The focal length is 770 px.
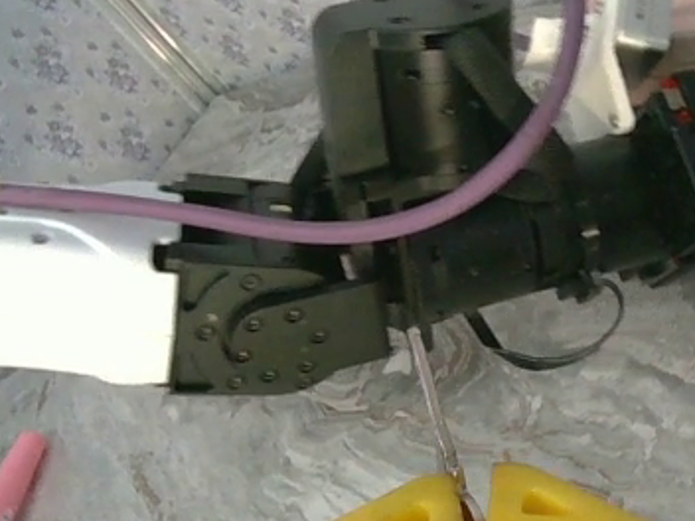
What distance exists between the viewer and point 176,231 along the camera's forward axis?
269 millimetres

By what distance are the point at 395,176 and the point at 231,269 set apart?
0.062 meters

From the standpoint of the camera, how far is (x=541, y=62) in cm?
35.0

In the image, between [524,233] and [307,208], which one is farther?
[307,208]

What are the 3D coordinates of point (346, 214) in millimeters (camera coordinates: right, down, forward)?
(0, -16, 266)

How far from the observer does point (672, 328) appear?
0.347 m

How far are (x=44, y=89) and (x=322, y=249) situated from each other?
763 millimetres

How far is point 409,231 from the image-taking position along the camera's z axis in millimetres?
251

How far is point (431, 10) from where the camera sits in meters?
0.246

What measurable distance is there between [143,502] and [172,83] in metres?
0.656

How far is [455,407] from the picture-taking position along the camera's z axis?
0.405m

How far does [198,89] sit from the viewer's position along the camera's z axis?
105.5 centimetres

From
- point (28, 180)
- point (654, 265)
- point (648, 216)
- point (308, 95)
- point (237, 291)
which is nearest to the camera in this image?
point (237, 291)

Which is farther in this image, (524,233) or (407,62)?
(524,233)

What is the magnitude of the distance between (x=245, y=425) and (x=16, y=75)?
0.592m

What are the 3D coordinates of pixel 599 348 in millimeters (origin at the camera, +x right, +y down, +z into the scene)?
(123, 43, 368)

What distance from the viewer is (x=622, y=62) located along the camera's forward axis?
0.310 m

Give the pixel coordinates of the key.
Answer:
(441,437)
